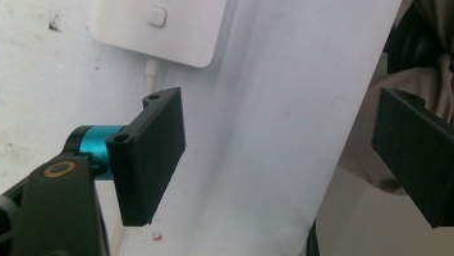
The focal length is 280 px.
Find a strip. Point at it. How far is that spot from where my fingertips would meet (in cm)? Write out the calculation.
Where the fingertips would meet: at (279, 118), depth ~ 11.2 cm
Strip: at (165, 0), depth ~ 18.3 cm
Forward = object depth - fingertip depth = 18.3 - 11.2 = 7.1 cm
Right of the fingertips ~ -6.9 cm
Down from the fingertips ~ -7.4 cm
Total distance = sqrt(forward**2 + right**2 + down**2) = sqrt(7.1**2 + (-6.9)**2 + (-7.4)**2) = 12.4 cm
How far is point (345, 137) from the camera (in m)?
0.25
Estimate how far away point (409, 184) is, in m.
0.09
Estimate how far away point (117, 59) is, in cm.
21.9
